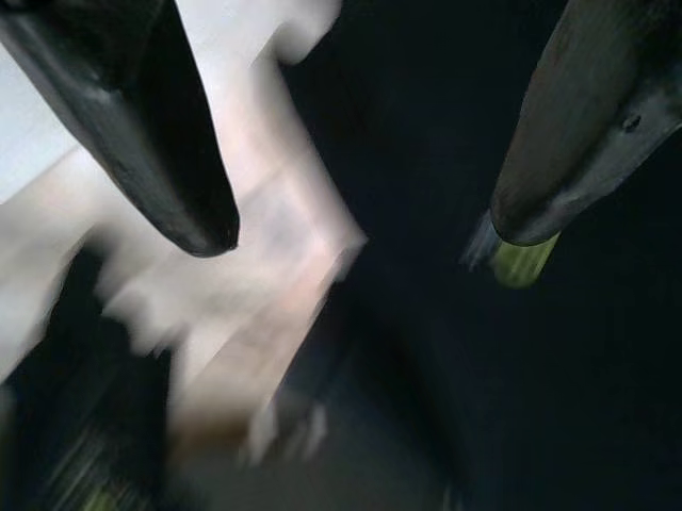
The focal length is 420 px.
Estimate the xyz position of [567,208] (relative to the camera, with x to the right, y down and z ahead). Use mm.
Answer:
(41, -10, 76)

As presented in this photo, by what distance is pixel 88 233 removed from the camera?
857 millimetres

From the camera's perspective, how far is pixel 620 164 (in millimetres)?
61

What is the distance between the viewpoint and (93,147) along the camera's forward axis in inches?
2.48

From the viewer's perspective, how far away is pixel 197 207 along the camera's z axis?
0.08 meters

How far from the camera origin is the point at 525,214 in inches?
3.44

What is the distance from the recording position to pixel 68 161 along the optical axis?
30.30 inches

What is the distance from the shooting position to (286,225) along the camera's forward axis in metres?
0.95

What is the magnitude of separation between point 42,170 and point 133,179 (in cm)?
88.9

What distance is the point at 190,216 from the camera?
3.03 inches

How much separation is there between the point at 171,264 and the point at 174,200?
95.0cm

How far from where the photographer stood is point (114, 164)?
0.208 ft

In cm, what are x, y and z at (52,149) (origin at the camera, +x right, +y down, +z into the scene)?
(-51.3, -20.3, 75.2)

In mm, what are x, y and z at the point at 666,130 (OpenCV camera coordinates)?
(45, -18, 58)

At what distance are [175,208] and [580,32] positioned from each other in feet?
0.23
